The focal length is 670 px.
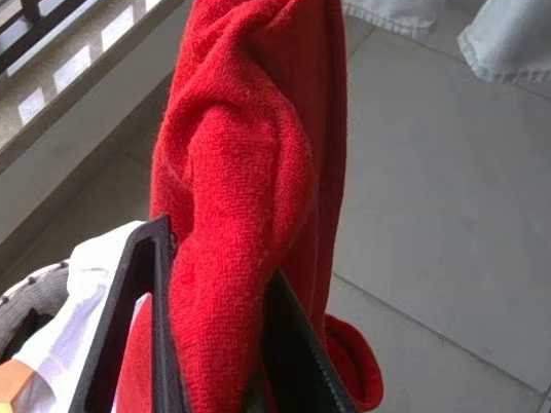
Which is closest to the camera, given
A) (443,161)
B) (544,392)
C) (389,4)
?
(389,4)

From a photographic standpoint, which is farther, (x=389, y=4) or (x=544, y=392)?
(x=544, y=392)

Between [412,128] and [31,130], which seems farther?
[412,128]

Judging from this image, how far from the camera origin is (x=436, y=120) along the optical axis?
142.5cm

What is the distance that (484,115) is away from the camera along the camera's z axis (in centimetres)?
144.3

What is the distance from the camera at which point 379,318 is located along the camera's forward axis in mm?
1162

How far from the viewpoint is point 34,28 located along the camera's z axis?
0.99 meters

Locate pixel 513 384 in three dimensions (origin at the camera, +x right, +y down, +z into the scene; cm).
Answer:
(36.4, 28.4, 112.3)

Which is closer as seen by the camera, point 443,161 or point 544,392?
point 544,392

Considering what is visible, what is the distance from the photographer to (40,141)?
1.02m

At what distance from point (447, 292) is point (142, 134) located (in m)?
0.63

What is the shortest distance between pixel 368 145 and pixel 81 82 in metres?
0.59

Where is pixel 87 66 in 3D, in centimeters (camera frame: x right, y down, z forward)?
(-29.4, -22.0, 103.1)

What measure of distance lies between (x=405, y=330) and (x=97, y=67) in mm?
661

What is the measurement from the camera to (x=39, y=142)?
3.332 feet

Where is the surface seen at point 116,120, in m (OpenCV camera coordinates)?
(-0.293, -0.158, 1.213)

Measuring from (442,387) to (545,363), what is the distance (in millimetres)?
173

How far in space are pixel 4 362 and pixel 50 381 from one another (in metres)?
0.10

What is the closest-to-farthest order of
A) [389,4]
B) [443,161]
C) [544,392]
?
[389,4] → [544,392] → [443,161]

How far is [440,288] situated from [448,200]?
0.19 metres

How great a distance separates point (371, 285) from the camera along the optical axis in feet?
3.92

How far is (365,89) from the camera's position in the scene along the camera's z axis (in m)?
1.46

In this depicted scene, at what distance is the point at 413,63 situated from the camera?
59.54 inches
